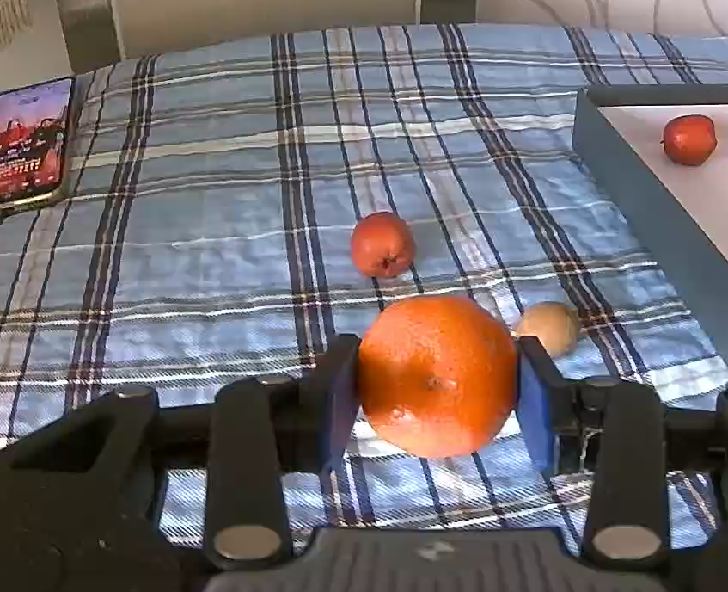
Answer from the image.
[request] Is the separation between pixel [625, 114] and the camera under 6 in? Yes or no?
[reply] No
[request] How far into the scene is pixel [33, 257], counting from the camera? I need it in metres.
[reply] That's 0.323 m.
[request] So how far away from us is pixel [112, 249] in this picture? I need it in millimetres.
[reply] Depth: 327 mm.
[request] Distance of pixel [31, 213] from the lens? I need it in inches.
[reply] The camera is 13.7 in from pixel [31, 213].
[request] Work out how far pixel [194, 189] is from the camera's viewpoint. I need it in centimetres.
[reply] Estimated at 36.2 cm.
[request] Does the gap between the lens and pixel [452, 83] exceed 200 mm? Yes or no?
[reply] Yes
